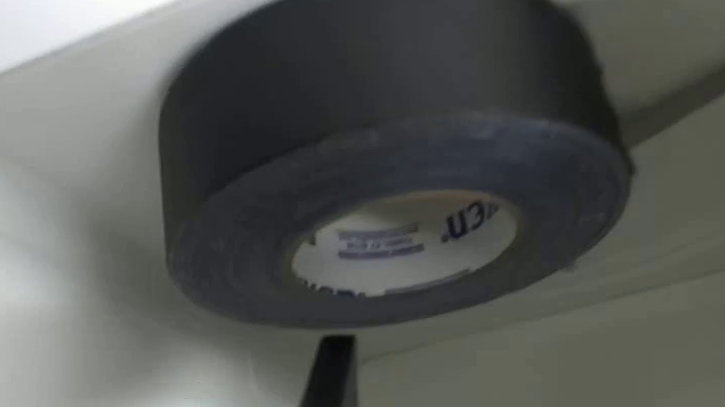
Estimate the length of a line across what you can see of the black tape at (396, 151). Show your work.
Actual size ≈ 13.8 cm
Opposite edges: (162, 192), (611, 104)
Size in pixels = √((611 - 162)² + (192 - 104)²) = 458 px
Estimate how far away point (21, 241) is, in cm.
25.6
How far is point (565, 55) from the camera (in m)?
0.215
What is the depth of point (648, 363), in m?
0.459
